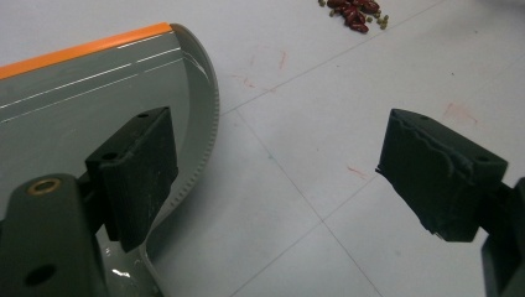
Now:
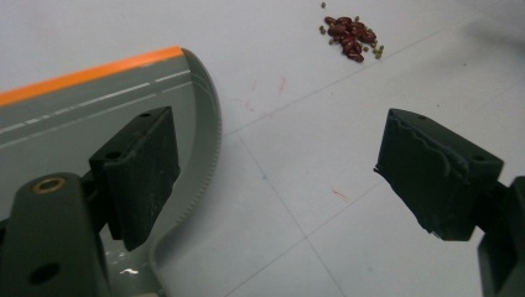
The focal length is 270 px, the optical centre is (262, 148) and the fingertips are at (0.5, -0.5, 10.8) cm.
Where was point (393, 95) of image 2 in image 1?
[402, 65]
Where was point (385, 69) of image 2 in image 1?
[392, 39]
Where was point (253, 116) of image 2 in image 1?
[253, 93]
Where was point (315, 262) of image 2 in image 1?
[335, 248]
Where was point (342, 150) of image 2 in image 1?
[353, 124]
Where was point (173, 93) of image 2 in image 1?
[163, 71]
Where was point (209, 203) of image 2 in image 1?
[209, 188]
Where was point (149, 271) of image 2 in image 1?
[143, 266]
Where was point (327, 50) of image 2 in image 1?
[328, 22]
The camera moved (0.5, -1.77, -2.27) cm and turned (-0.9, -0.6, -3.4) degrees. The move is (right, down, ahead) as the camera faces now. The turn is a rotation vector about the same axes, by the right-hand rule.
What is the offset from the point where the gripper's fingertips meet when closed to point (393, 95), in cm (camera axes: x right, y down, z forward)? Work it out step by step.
In image 1: (402, 65)
Lens distortion: small
Corrected for the turn = (402, 65) rotated by (0.9, 0.6, 3.4) degrees = (411, 68)
Parallax in y = 68 - 95 = -27 px
Pixels from centre = 68 - 148 = -80 px
Depth = (focal length * move down - pixels from centre * move ahead) / parallax = (270 * (-1.77) - (-80) * (-2.27)) / (-27) = (-477.9 - 181.6) / (-27) = -659.5 / (-27) = 24.4 cm
Right of the camera = (x - centre x) * depth / focal length = (393 - 262) * 24.4 / 270 = 11.8 cm
Down from the camera = (y - centre y) * depth / focal length = (95 - 148) * 24.4 / 270 = -4.8 cm
From the fingertips = (right, down, depth) - fingertips = (11.8, -4.8, 24.4) - (0.5, -0.5, 10.8) = (11.3, -4.3, 13.6) cm
Would the fingertips close on that exact spot? no
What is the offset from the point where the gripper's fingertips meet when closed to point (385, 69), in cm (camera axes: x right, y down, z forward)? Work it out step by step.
In image 1: (392, 39)
Lens distortion: small
Corrected for the turn = (392, 39) rotated by (0.9, 0.6, 3.4) degrees = (403, 42)
Parallax in y = 42 - 69 = -27 px
Pixels from centre = 42 - 148 = -106 px
Depth = (focal length * move down - pixels from centre * move ahead) / parallax = (270 * (-1.77) - (-106) * (-2.27)) / (-27) = (-477.9 - 240.62) / (-27) = -718.52 / (-27) = 26.6 cm
Right of the camera = (x - centre x) * depth / focal length = (385 - 262) * 26.6 / 270 = 12.1 cm
Down from the camera = (y - centre y) * depth / focal length = (69 - 148) * 26.6 / 270 = -7.8 cm
From the fingertips = (right, down, depth) - fingertips = (12.1, -7.8, 26.6) - (0.5, -0.5, 10.8) = (11.6, -7.3, 15.8) cm
Would the fingertips close on that exact spot? no
